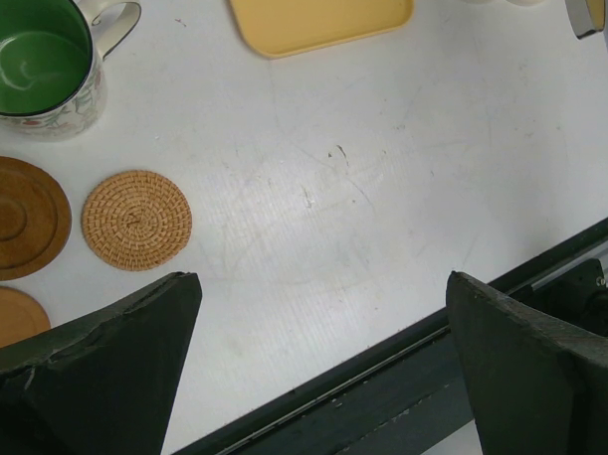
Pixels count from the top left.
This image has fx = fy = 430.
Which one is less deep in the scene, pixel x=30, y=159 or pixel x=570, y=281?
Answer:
Pixel x=30, y=159
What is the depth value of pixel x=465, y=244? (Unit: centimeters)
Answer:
56.1 cm
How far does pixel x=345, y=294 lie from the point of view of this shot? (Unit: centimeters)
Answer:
50.8 cm
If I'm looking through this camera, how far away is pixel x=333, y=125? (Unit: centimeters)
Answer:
49.8 cm
